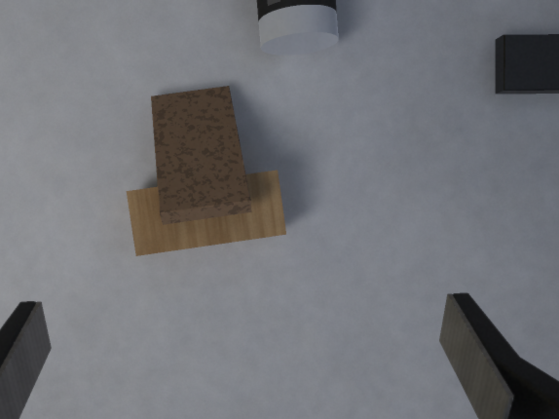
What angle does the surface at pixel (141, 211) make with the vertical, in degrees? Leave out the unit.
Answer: 90
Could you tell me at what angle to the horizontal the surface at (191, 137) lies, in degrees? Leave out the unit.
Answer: 37
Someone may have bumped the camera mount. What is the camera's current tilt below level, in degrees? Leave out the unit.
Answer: 84
